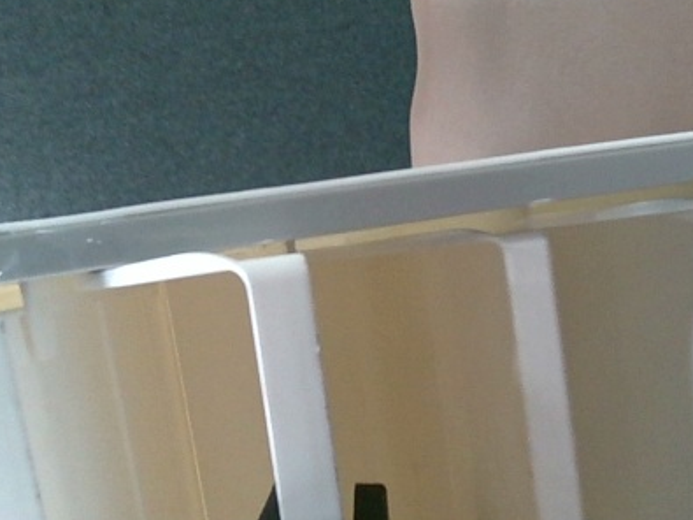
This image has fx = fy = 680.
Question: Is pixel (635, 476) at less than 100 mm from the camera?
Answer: No

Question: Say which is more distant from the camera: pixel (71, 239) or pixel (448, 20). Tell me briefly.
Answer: Pixel (448, 20) is farther.

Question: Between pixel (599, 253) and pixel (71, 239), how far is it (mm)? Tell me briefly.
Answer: They're about 187 mm apart.

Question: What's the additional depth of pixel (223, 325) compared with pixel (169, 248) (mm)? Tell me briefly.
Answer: Just about 129 mm.

